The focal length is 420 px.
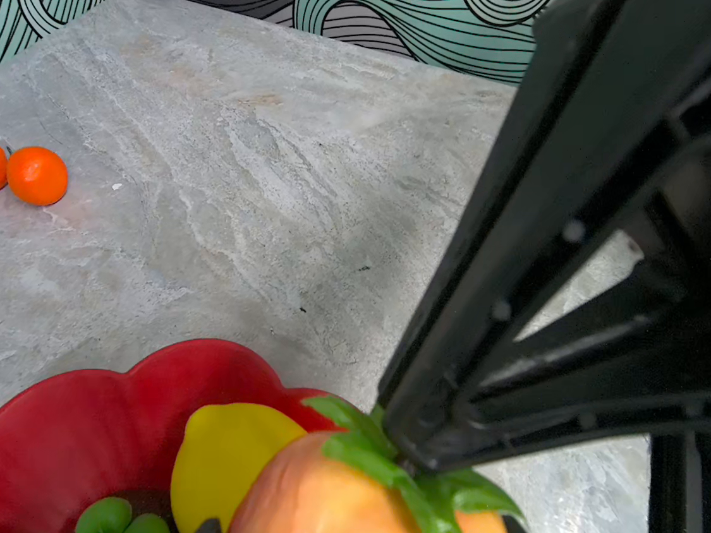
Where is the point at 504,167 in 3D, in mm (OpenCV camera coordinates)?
(25, -15, 73)

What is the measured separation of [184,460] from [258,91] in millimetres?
394

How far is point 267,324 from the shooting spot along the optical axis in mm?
307

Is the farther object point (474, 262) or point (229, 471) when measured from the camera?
point (229, 471)

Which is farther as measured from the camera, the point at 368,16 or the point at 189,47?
the point at 368,16

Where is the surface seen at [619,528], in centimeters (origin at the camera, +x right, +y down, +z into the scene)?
(15.0, 14.0, 23.6)

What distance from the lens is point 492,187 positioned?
0.240ft

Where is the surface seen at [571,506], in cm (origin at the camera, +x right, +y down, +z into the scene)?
(12.6, 13.1, 24.3)

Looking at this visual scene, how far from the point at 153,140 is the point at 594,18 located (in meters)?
0.437

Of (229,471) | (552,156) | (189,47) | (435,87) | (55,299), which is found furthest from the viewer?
(189,47)

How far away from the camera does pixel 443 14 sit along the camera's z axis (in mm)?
555

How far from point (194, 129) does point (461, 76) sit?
1.001ft

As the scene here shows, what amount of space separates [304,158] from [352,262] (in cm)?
12.7

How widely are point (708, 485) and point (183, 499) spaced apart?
0.298 metres

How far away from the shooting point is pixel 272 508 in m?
0.072

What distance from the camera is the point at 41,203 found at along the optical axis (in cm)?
35.8

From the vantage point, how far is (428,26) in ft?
1.872

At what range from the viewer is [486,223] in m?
0.074

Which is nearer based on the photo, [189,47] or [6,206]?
[6,206]

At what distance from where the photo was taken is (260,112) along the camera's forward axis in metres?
0.456

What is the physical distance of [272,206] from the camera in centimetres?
37.7

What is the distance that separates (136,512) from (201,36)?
52.6 cm

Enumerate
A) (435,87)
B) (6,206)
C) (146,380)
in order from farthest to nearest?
(435,87) → (6,206) → (146,380)
